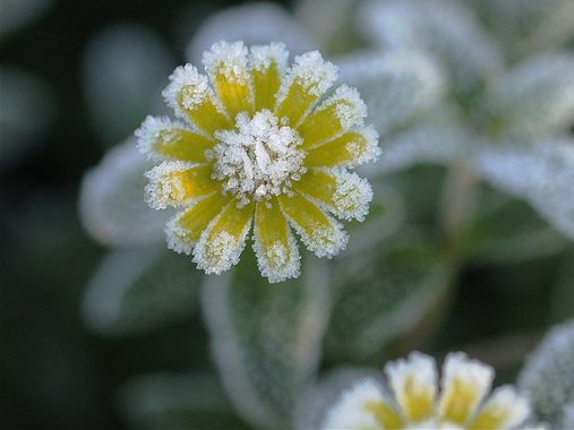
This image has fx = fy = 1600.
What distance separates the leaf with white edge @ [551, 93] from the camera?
20 centimetres

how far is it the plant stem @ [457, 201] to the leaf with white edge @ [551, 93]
2 centimetres

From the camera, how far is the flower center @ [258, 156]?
15 centimetres

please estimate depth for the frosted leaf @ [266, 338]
19 centimetres

